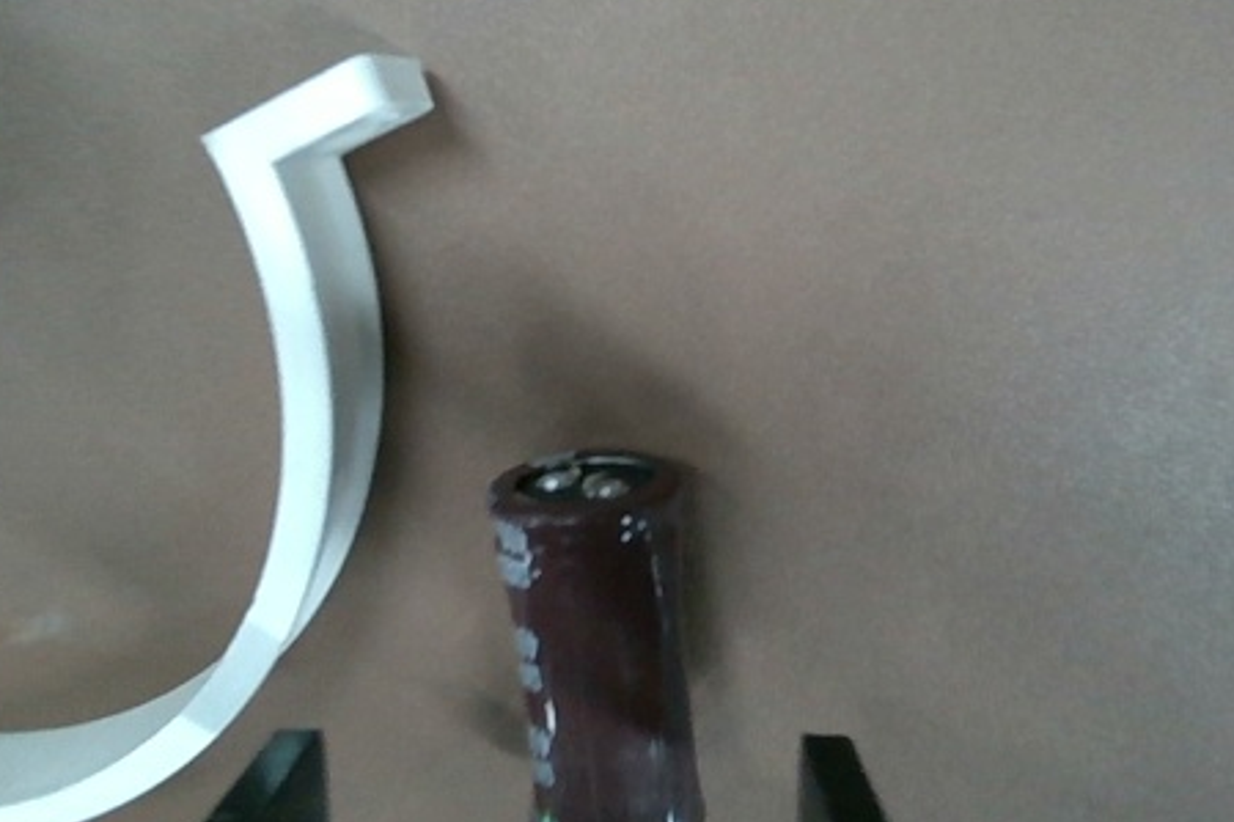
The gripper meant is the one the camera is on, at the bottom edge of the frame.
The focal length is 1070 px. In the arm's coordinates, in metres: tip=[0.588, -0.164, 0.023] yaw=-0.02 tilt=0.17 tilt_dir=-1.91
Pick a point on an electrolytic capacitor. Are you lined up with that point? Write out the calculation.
Electrolytic capacitor: pixel (600, 663)
Spot straight below the gripper: (560, 813)
Error right in the picture ≈ 0.007 m
Error up in the picture ≈ 0.028 m
Picture right, in the arm's axes = (cos(yaw), sin(yaw)) = (cos(-0.02), sin(-0.02)) = (1.000, -0.020)
Picture up, in the arm's axes = (-sin(yaw), cos(yaw)) = (0.020, 1.000)
Move = error right × picture right + error up × picture up = 0.007 × (1.000, -0.020) + 0.028 × (0.020, 1.000) = (0.008, 0.028) m
Target = tip + move = (0.588, -0.164) + (0.008, 0.028) = (0.596, -0.136) m
Distance to move = √(0.008² + 0.028²) = 0.029 m
Lined up (within 0.02 m)? 0.029 ≥ 0.02, so no
